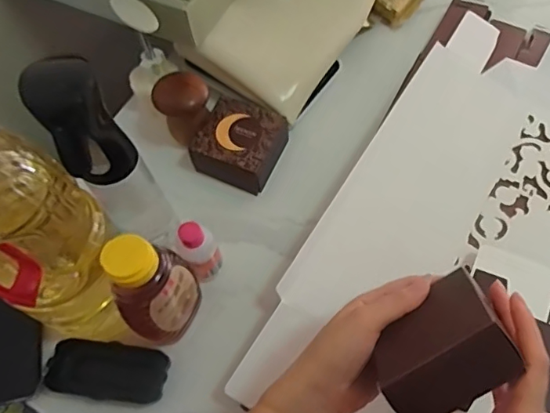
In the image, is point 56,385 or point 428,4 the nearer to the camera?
point 56,385

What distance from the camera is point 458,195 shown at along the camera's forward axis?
0.565 meters

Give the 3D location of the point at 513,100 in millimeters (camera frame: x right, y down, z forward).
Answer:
(309, -136, 626)

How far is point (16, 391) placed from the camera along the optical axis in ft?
1.773

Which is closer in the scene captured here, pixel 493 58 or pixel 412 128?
pixel 412 128

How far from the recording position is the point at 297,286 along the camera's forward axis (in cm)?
51.0

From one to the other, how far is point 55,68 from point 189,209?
23.0 cm

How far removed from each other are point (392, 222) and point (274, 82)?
24.1cm

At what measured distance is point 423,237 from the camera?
21.42 inches

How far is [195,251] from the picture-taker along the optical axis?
1.700 feet

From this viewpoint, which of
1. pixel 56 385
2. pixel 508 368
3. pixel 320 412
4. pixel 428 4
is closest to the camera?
pixel 508 368

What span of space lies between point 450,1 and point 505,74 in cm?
16.1

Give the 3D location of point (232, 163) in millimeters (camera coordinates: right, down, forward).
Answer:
(-43, -47, 590)

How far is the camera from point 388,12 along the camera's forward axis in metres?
0.721

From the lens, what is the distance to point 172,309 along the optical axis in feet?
1.594

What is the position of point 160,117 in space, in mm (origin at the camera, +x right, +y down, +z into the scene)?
(-139, -109, 680)

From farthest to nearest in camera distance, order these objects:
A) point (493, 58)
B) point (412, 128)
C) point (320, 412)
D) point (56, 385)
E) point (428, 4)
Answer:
point (428, 4), point (493, 58), point (412, 128), point (56, 385), point (320, 412)

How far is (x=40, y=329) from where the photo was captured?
552 millimetres

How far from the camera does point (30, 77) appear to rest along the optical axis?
0.401m

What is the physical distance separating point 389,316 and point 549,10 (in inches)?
23.66

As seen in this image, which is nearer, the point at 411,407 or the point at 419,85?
the point at 411,407

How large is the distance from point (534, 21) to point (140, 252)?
24.83 inches

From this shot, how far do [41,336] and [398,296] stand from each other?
0.381 m
